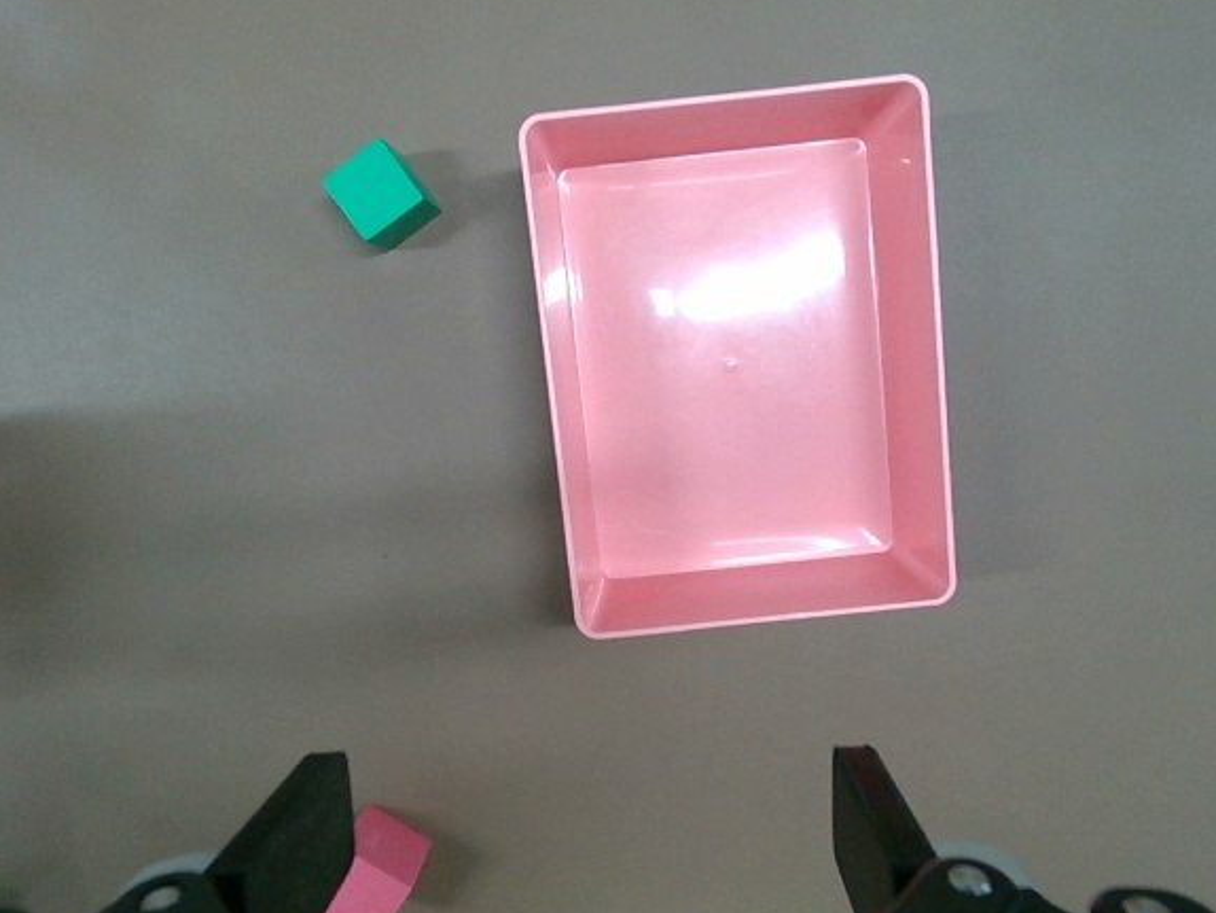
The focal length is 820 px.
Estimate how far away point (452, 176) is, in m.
0.575
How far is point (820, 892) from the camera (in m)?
0.646
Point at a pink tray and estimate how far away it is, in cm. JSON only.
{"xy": [926, 335], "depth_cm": 50.5}
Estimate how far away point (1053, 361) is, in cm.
58.8
